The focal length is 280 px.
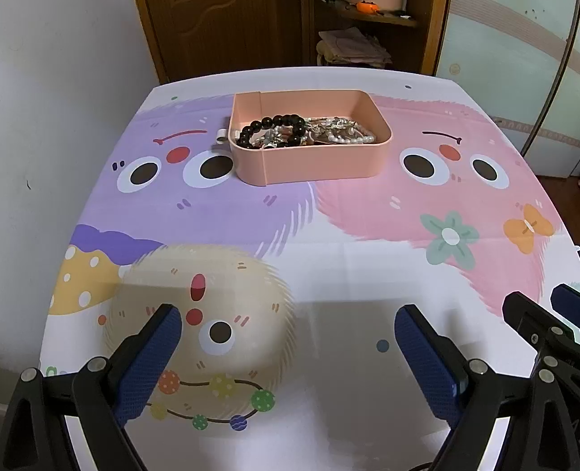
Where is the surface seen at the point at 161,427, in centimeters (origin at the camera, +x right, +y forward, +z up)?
(-9.9, 15.9, -15.0)

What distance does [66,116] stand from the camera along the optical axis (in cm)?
64.5

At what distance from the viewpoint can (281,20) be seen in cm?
113.2

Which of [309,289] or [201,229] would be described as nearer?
[309,289]

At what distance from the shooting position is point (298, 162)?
269 mm

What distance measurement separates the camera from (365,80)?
17.35 inches

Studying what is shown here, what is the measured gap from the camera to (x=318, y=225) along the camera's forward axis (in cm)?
26.1

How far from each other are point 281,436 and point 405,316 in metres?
0.136

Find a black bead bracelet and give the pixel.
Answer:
(271, 130)

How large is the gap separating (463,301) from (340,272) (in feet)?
0.396

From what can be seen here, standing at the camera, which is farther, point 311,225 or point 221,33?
point 221,33

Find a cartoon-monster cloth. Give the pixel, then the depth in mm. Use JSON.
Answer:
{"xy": [331, 251], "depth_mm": 245}

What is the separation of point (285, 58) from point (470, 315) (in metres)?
1.565

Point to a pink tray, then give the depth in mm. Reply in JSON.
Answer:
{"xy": [309, 163], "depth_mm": 272}

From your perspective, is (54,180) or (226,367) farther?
(54,180)

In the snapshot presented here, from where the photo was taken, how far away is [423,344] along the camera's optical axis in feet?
0.275

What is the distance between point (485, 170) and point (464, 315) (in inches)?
8.80

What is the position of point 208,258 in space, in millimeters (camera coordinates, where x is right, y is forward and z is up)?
(-74, 244, -21)

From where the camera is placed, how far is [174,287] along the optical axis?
0.747 ft

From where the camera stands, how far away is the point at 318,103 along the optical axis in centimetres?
34.2
